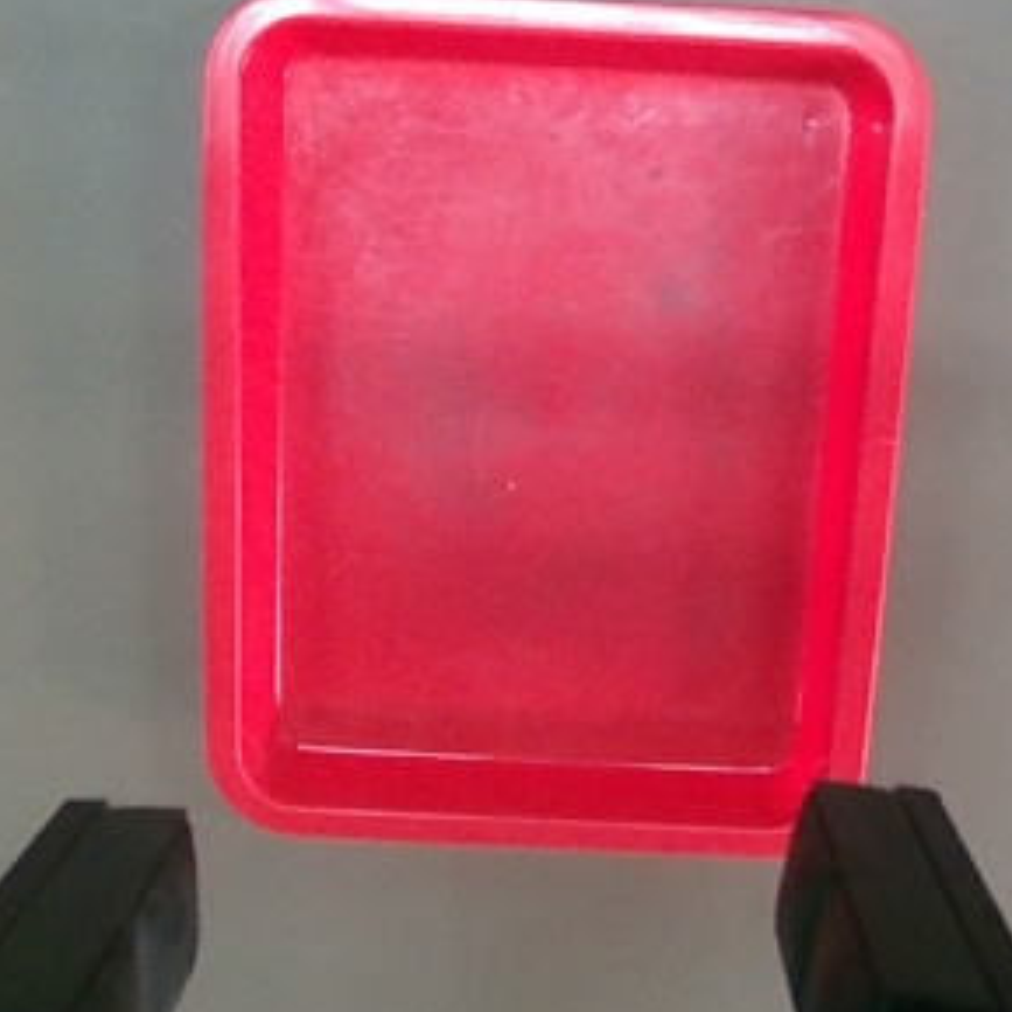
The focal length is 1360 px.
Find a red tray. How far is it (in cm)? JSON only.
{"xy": [558, 264], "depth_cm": 53.1}
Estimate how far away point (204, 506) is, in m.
0.526
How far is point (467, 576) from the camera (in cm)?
55.5
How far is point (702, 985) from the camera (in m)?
0.592
